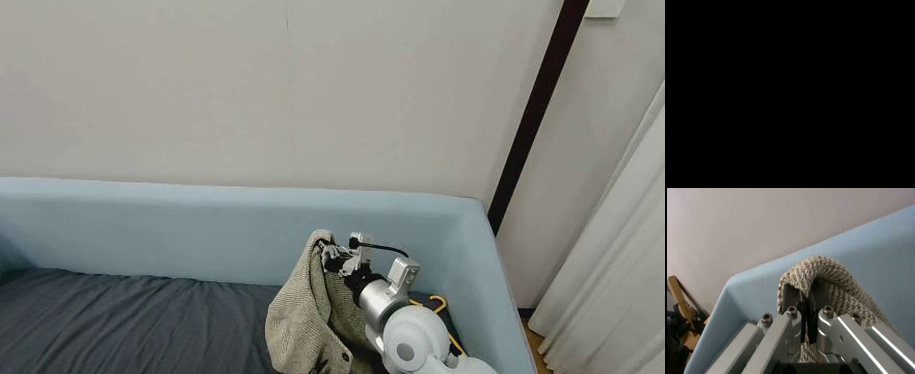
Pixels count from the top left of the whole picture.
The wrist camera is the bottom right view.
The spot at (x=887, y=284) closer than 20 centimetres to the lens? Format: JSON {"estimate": false}
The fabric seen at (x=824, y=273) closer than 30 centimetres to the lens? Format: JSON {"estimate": true}
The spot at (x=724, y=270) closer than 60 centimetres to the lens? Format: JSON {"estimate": false}
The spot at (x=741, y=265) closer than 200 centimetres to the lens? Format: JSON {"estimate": true}
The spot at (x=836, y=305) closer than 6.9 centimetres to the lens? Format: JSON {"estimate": false}
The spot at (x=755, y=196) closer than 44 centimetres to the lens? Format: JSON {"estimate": false}
